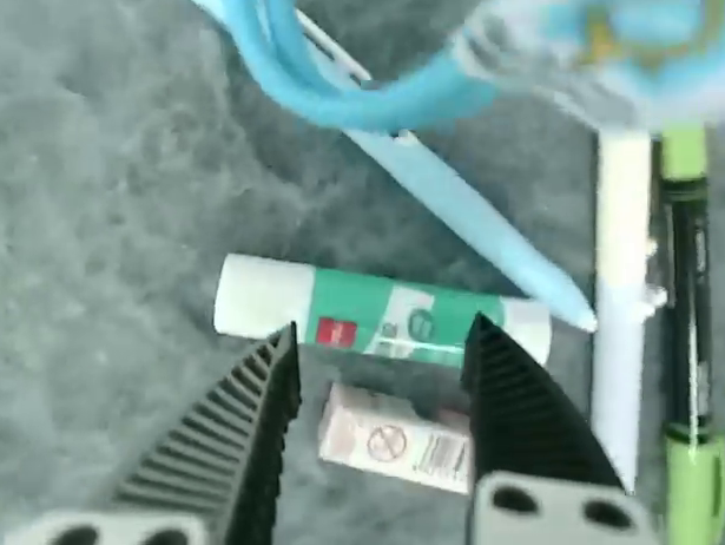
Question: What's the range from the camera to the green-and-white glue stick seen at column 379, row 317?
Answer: Depth: 126 millimetres.

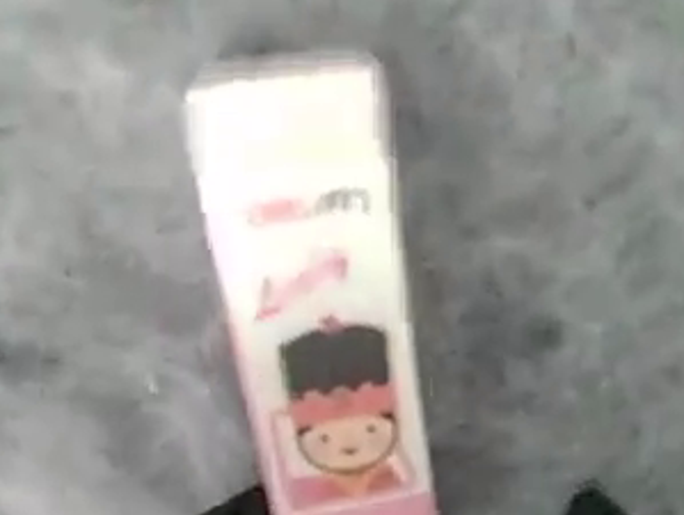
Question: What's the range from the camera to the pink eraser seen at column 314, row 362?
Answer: Depth: 95 millimetres.

